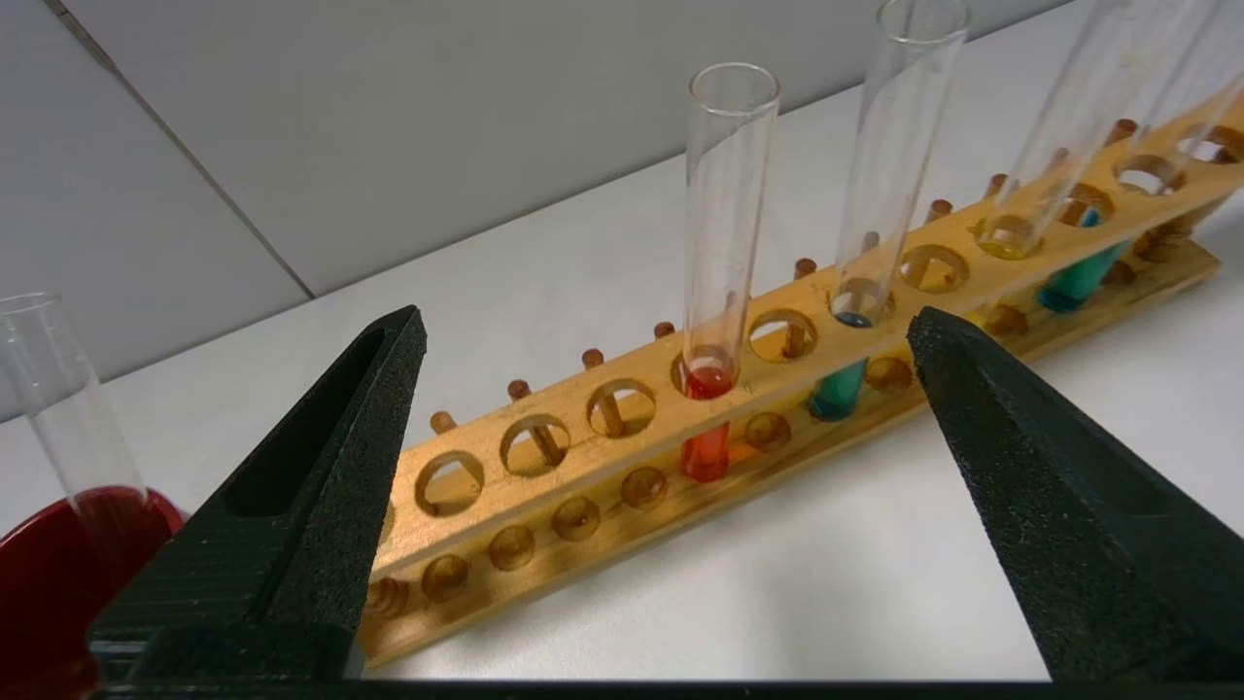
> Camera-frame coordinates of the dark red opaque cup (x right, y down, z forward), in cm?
-19.6, 8.5, 21.8
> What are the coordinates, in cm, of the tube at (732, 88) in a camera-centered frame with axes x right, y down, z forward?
2.4, -5.2, 12.6
